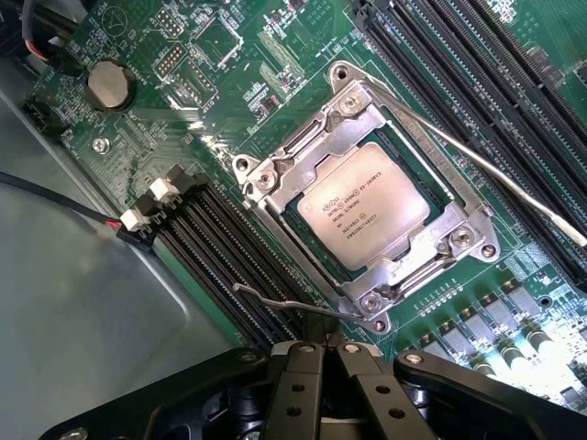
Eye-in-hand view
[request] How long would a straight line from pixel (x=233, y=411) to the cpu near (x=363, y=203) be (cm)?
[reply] 8.9 centimeters
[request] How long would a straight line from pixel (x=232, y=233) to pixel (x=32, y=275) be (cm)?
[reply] 7.6 centimeters
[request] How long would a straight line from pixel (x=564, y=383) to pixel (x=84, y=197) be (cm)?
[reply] 22.9 centimeters
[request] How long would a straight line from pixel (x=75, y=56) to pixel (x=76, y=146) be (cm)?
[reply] 4.1 centimeters
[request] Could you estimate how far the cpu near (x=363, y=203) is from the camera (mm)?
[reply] 146 millimeters
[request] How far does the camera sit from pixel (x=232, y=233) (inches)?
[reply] 6.5 inches
